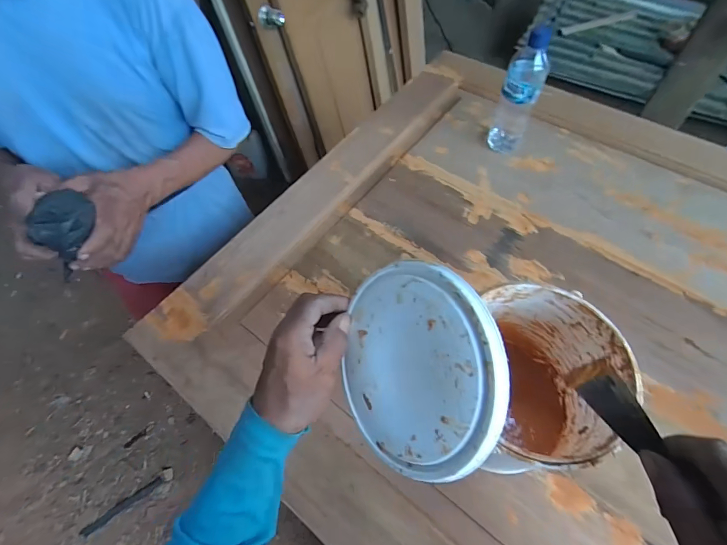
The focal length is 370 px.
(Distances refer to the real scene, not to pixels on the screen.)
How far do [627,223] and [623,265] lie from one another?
114 mm

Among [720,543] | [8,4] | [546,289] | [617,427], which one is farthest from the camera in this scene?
[8,4]

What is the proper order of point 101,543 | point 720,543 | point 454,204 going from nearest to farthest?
point 720,543 → point 454,204 → point 101,543

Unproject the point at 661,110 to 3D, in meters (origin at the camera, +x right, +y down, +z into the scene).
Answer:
(0.911, -0.495, 1.118)

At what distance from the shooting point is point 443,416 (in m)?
0.270

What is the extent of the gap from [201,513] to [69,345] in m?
1.712

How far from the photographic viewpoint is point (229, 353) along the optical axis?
1.927 ft

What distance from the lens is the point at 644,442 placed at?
0.275 metres

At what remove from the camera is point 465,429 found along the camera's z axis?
25.5 cm

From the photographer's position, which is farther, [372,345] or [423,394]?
[372,345]

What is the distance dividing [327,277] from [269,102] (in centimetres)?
129.9

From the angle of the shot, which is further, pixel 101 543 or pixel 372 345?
pixel 101 543

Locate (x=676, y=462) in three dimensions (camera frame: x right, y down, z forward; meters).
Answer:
(0.218, 0.133, 0.255)

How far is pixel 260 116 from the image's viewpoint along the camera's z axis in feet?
5.678

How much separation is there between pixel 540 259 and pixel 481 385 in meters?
0.459

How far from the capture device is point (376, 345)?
0.328m

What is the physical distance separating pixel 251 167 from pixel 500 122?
1508 mm

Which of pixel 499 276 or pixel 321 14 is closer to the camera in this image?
pixel 499 276

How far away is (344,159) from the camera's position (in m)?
0.796

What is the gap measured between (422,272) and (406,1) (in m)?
1.957

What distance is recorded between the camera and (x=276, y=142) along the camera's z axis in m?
1.802

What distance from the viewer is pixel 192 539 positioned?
29.2cm

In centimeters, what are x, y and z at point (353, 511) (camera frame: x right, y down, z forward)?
(-1.3, 30.5, 46.7)
